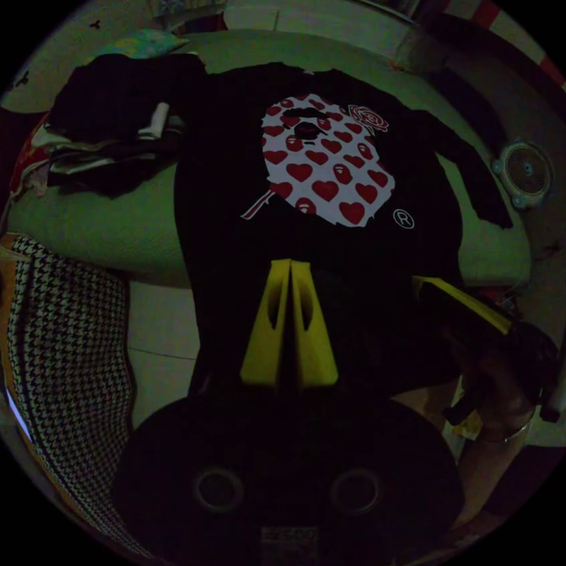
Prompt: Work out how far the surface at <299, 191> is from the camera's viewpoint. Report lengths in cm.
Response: 41.1 cm

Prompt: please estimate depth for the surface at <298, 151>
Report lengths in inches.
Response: 17.1 in

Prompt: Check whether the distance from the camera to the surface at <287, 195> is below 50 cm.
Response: Yep

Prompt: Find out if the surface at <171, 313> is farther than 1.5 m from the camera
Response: Nope

